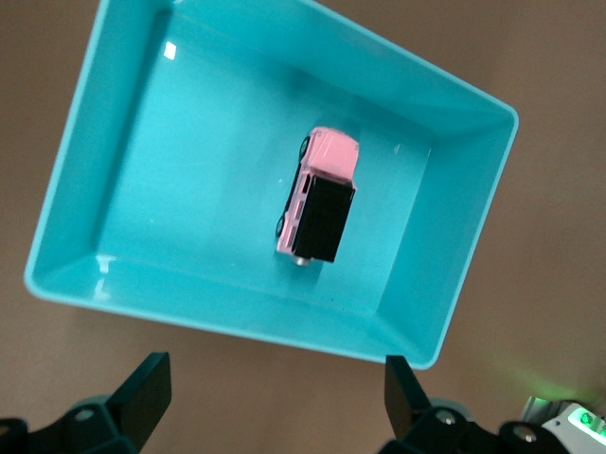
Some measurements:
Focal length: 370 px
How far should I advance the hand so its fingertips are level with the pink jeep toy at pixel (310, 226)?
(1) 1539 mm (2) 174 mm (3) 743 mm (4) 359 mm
2
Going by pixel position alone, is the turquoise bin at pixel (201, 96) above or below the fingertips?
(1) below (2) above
2
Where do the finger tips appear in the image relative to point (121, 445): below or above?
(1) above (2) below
1
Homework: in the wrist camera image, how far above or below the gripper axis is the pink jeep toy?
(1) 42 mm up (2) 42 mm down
1
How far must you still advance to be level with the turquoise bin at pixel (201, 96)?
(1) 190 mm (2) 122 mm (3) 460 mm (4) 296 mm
1
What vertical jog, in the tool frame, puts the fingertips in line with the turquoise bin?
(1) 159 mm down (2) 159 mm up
2
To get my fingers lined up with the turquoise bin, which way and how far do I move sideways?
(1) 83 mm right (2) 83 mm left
2
